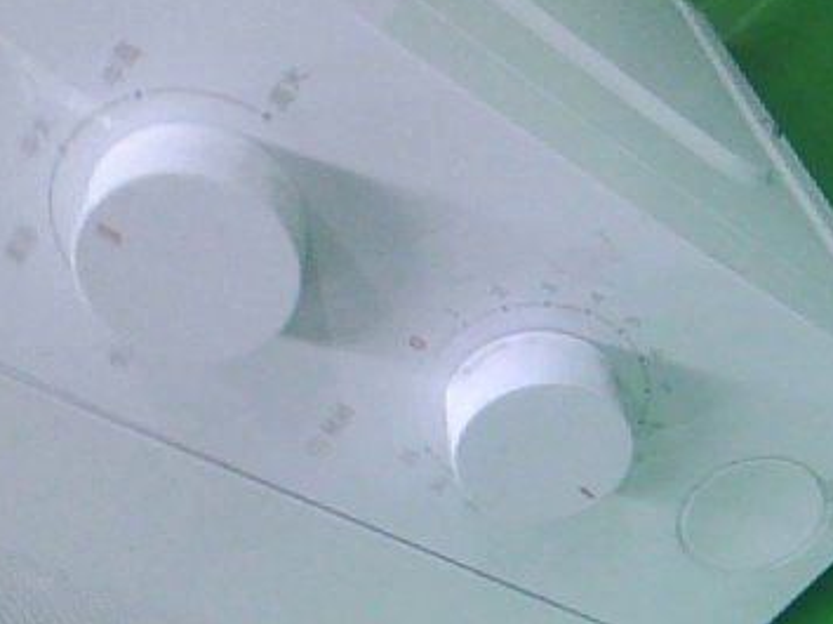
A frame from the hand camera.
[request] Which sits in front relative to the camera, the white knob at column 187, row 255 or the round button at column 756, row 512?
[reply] white knob
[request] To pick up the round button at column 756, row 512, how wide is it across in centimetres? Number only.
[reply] 3.4
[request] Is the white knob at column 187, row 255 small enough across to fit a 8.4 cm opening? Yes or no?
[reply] Yes.
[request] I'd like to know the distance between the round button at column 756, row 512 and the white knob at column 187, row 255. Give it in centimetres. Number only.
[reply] 13.4
